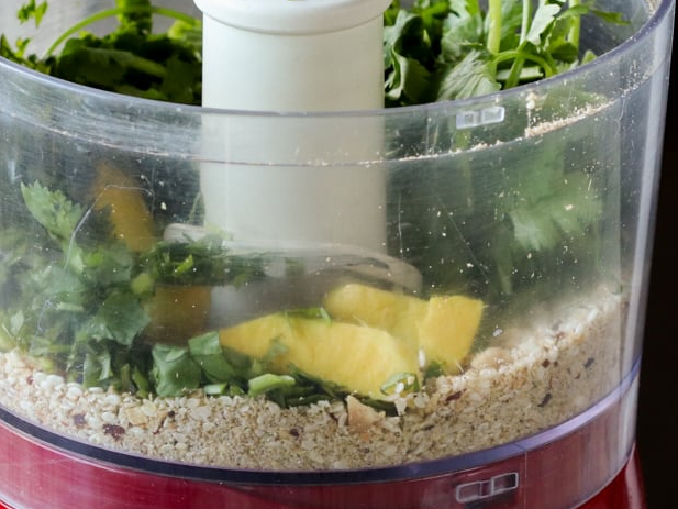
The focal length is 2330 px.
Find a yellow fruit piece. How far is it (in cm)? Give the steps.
Position in the image: (325, 351)
Edges: (223, 330), (418, 369)
Span in the image = √((418 − 223)² + (369 − 330)²) = 199 px
Physical span ≈ 4.5 cm
Depth = focal length × physical span ÷ span in the image = 2330 × 4.5 ÷ 199 = 52.7 cm
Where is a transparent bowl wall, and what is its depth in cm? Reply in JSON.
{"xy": [428, 167], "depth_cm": 51.3}
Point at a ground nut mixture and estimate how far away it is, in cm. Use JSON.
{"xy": [329, 429], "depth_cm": 52.9}
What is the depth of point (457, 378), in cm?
53.1
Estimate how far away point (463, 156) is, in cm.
51.4
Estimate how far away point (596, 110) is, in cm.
52.8
